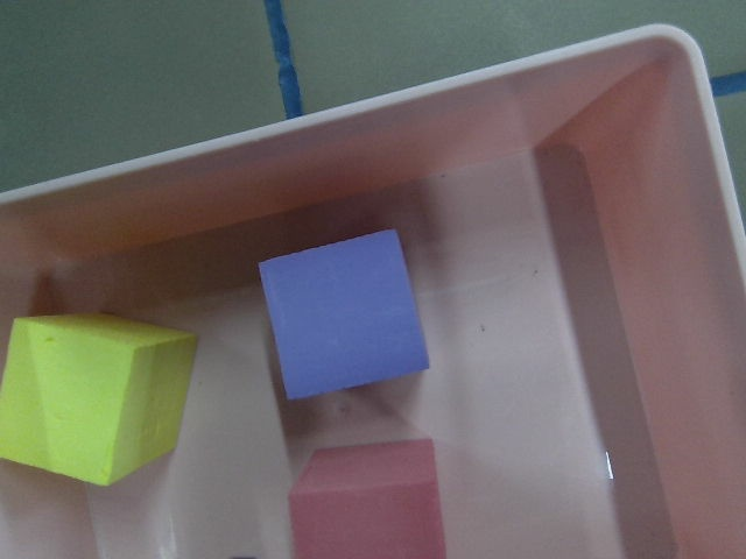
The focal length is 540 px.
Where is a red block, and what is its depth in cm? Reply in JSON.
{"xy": [366, 501], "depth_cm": 22.4}
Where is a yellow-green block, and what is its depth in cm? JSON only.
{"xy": [92, 396], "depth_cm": 23.5}
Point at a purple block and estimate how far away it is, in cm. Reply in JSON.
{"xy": [343, 311], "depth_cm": 22.6}
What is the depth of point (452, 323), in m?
0.281
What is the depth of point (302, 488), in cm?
23.3
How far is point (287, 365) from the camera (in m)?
0.228
